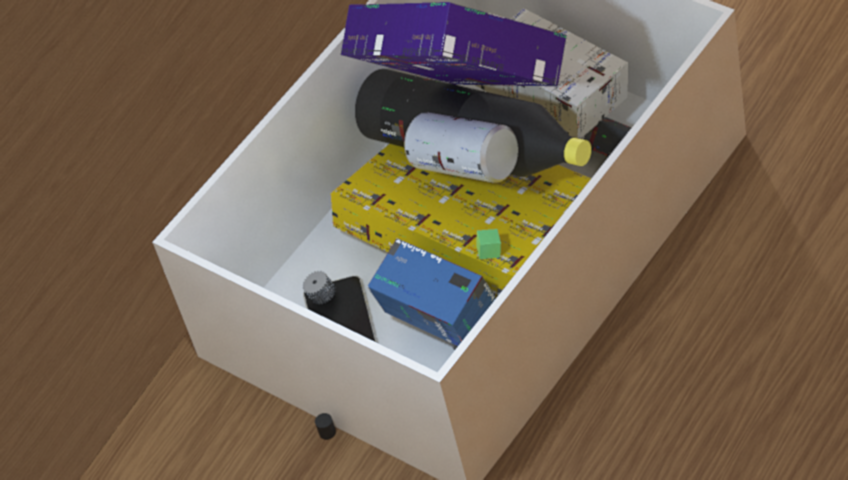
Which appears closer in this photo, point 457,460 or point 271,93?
point 457,460

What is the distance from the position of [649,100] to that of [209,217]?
0.600 m

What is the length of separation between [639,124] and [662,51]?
243mm

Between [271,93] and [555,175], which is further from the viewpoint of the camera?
[271,93]

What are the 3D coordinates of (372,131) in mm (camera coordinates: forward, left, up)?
(2955, 62, 131)

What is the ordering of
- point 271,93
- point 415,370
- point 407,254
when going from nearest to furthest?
1. point 415,370
2. point 407,254
3. point 271,93

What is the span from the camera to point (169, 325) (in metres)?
4.079

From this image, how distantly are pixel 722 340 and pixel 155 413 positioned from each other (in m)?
0.668

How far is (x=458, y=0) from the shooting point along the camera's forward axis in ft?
10.146

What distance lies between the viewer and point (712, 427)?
8.975 feet

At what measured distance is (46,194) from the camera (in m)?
4.311

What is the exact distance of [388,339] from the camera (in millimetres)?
2884

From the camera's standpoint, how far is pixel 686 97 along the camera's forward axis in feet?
9.216

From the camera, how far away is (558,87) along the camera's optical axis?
2.931 metres

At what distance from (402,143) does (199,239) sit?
28.8cm

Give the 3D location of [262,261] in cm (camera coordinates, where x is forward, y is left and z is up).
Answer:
(294.1, 19.4, -2.6)

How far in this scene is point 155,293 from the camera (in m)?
4.128
